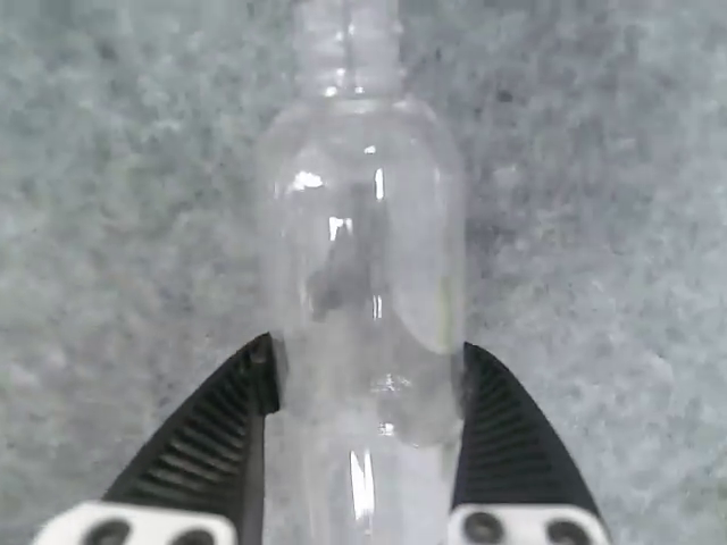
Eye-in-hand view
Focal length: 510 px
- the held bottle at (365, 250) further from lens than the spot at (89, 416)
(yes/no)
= no
